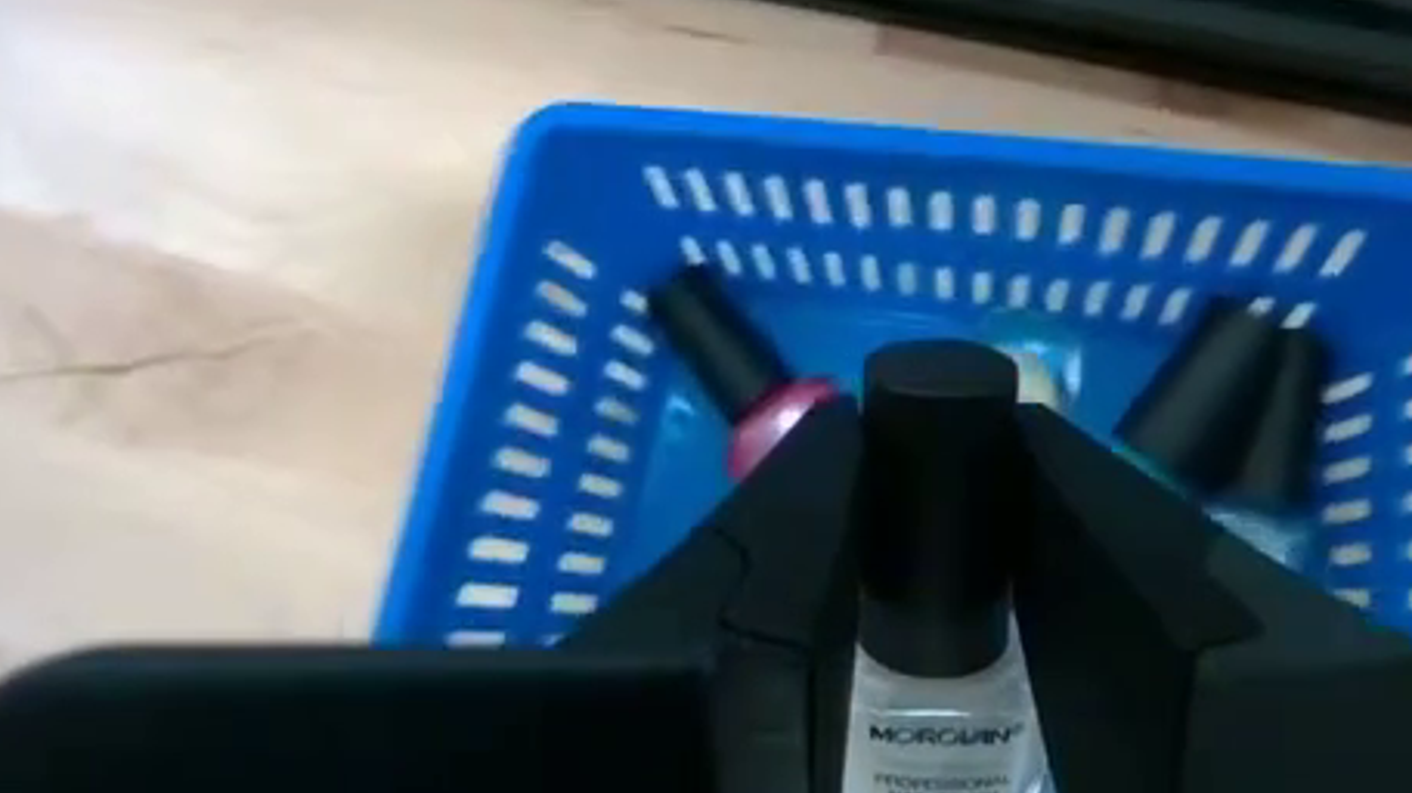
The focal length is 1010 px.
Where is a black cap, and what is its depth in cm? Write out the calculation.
Pixel: (939, 416)
Endpoints: (938, 677), (943, 342)
Apparent span = sqrt((943 - 938)**2 + (677 - 342)**2) = 335 px
True span ~ 3.2 cm
Depth = focal length * true span / apparent span = 1010 * 3.2 / 335 = 9.6 cm
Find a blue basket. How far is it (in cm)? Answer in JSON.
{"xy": [884, 233], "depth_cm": 17.5}
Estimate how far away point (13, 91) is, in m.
0.261
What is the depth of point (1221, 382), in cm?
16.9
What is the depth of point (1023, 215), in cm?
16.7
